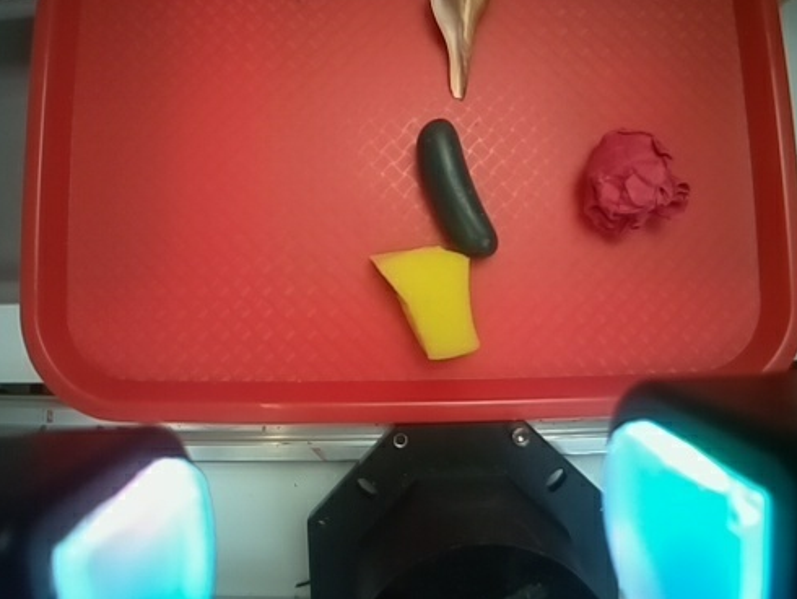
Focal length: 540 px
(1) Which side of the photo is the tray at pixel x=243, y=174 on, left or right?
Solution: Left
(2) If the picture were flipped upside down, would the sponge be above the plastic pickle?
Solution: Yes
